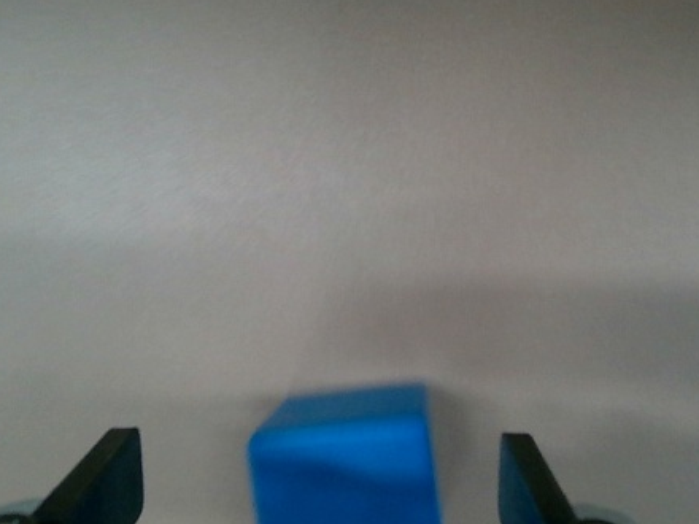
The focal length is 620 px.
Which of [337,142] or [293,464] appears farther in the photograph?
[337,142]

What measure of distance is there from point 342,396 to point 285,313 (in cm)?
3.5

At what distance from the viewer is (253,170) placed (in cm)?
22.1

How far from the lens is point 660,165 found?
0.204 m

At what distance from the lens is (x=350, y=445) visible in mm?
176

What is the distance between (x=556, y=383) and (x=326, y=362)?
0.080 m

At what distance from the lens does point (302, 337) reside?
222 mm

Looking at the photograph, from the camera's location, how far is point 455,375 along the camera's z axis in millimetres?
216

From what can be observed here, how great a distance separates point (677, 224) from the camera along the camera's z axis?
205mm

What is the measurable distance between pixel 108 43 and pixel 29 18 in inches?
1.31

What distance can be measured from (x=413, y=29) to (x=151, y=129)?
102 mm

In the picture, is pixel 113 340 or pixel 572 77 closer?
pixel 572 77

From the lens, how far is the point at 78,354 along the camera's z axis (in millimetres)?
233

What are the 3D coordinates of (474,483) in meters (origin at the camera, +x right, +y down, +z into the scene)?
(0.044, 0.077, 0.218)

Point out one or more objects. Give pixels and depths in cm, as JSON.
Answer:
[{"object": "bright blue cube", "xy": [350, 493], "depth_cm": 17.5}]

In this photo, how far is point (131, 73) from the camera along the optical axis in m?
0.224

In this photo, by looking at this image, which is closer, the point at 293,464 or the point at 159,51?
the point at 293,464

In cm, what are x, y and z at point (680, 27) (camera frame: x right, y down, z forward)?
(11.3, -8.0, 20.0)
